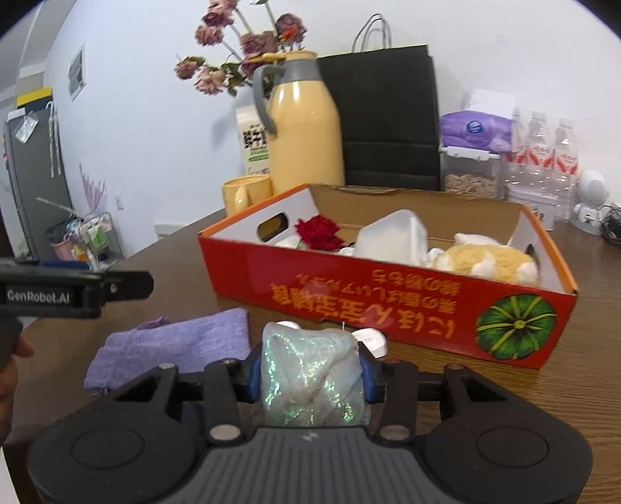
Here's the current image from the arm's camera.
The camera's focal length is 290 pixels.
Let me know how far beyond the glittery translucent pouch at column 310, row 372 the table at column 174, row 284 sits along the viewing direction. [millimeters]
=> I'd say 240 mm.
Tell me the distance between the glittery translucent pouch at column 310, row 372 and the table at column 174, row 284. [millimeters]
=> Straight line: 299 mm.
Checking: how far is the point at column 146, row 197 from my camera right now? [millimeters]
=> Roughly 1190 mm.
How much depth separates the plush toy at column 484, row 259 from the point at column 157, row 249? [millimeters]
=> The point at column 157, row 249 is 279 mm farther back.
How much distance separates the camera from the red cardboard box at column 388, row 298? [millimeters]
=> Estimated at 200 mm.
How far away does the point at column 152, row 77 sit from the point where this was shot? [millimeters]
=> Maybe 824 mm.
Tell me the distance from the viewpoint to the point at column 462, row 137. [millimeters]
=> Looks like 411 mm.
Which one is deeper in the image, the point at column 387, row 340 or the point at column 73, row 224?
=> The point at column 73, row 224 is more distant.
